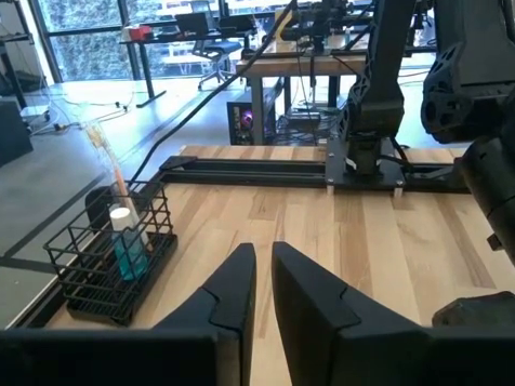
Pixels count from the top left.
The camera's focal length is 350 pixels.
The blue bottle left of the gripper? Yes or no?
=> Yes
